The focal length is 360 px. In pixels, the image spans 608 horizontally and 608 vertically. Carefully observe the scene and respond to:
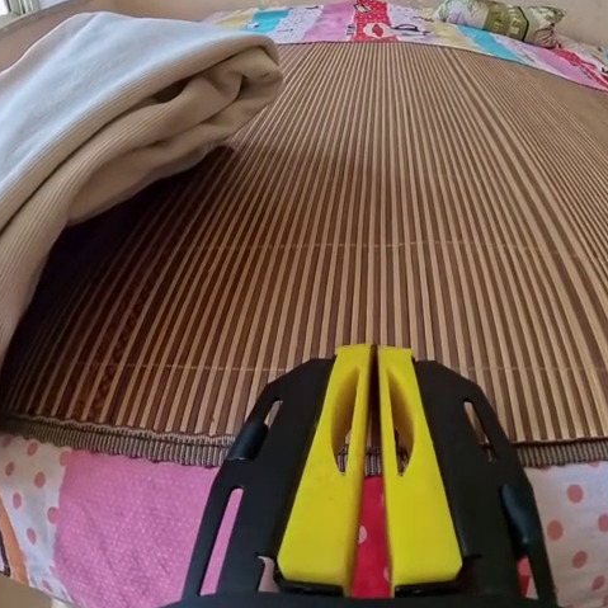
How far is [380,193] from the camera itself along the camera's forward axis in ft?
1.008

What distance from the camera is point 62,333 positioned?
0.822 feet

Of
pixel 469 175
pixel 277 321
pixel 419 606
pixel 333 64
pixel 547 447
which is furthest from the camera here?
pixel 333 64

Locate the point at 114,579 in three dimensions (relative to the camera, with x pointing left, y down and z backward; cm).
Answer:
(10.8, 13.6, -14.2)

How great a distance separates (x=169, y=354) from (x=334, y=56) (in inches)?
26.69

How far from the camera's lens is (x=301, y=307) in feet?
0.761

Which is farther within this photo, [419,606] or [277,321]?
[277,321]

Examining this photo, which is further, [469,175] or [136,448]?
[469,175]

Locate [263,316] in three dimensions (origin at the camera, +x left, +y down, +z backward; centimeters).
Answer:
(2.6, 0.8, -23.2)

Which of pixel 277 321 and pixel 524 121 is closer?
pixel 277 321

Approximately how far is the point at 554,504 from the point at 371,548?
0.315 ft

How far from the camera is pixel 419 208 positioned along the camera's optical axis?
286mm

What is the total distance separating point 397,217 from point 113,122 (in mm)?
224

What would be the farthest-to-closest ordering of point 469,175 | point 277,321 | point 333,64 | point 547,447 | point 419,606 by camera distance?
point 333,64, point 469,175, point 277,321, point 547,447, point 419,606

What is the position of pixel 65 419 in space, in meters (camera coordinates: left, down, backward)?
(0.158, 0.067, -0.203)

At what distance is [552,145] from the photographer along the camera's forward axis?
0.377 meters

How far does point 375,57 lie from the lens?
0.623m

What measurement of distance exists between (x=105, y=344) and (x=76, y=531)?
0.123 m

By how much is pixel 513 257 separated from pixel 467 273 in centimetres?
4.7

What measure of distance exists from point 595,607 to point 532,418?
127 mm

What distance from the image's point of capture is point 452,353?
19.5 centimetres

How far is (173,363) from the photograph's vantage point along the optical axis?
0.218 metres

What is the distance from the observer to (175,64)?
0.240 metres
